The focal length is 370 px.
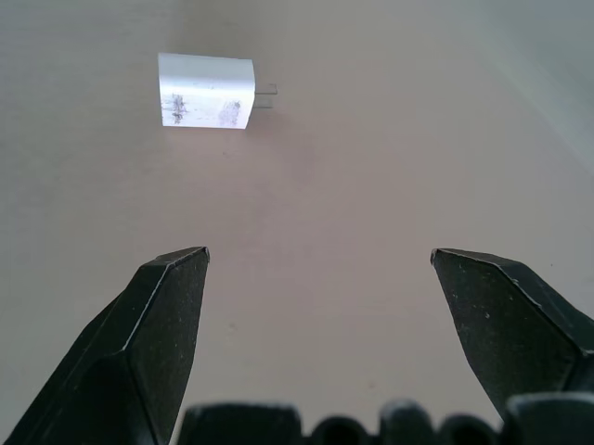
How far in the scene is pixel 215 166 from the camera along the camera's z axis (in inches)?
8.54

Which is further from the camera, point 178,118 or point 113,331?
point 178,118

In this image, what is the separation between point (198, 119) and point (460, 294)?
165 mm

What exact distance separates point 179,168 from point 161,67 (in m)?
0.055

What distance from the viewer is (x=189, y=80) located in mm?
183

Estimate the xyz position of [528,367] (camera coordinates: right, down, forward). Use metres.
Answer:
(0.044, 0.027, 0.067)

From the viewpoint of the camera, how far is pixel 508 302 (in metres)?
0.072

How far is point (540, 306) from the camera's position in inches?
2.56

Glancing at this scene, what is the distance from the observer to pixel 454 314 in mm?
93

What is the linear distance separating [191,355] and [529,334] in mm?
72

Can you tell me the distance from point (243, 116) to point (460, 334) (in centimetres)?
16.2

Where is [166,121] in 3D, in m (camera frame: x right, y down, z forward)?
(-0.069, -0.055, 0.200)

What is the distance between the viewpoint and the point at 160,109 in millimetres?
217

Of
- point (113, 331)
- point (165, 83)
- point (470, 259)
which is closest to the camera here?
point (113, 331)

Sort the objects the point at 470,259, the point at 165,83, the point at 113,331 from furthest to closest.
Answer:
1. the point at 165,83
2. the point at 470,259
3. the point at 113,331

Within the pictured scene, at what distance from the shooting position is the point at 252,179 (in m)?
0.222

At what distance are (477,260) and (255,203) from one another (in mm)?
150

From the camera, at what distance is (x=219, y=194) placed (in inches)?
8.33

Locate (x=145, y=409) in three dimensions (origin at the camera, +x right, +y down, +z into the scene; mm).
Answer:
(-25, 33, 63)

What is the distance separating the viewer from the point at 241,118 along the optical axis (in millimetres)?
208

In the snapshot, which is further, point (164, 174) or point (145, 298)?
point (164, 174)

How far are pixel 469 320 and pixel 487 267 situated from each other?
0.051ft

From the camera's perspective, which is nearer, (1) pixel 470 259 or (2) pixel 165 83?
(1) pixel 470 259
